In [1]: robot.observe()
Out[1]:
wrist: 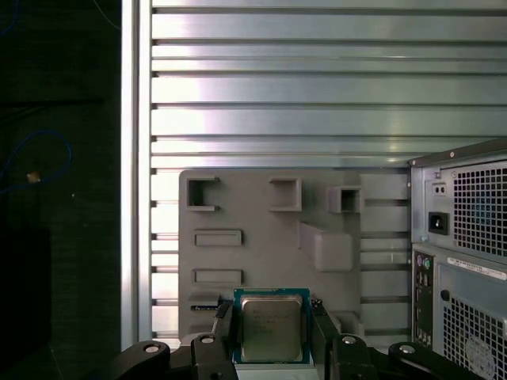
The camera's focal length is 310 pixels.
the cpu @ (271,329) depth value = 145 millimeters
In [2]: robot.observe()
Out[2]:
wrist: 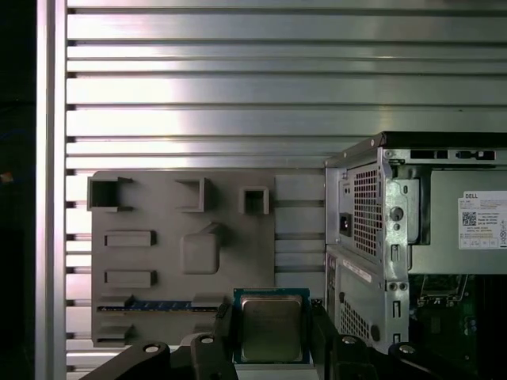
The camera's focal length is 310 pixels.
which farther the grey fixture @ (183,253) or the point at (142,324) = the point at (142,324)
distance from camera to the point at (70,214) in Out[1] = 1212 millimeters
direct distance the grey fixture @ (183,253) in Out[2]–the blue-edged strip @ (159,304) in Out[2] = 163 millimeters
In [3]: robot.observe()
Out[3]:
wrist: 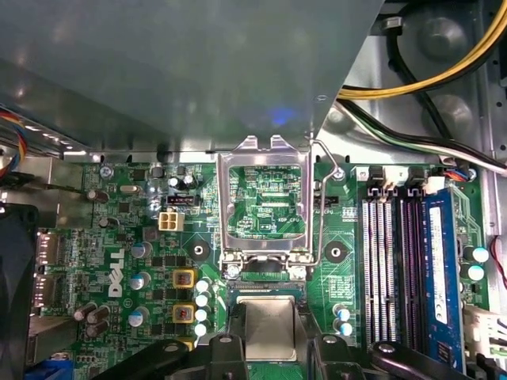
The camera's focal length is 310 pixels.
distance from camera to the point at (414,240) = 163 millimeters
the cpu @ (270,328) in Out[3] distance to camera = 157 millimeters
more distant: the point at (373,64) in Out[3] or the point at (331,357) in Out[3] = the point at (373,64) in Out[3]
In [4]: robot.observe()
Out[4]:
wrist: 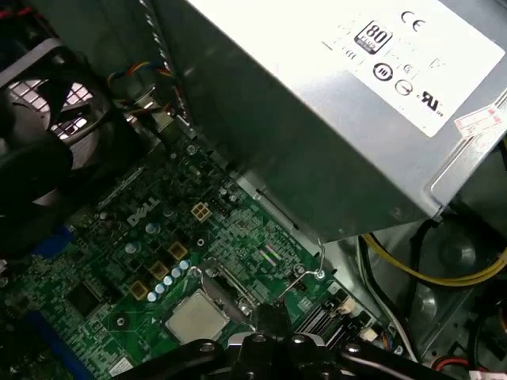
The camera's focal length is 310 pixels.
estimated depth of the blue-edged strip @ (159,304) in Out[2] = 363 millimeters
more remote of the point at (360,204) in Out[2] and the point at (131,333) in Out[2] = the point at (131,333) in Out[2]
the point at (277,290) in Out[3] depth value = 165 millimeters
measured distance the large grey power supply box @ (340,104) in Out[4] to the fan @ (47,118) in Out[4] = 119 millimeters
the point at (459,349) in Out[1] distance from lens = 294 millimeters
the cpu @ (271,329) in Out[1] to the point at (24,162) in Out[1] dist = 1410 millimeters
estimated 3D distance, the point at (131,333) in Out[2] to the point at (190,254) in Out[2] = 205 millimeters
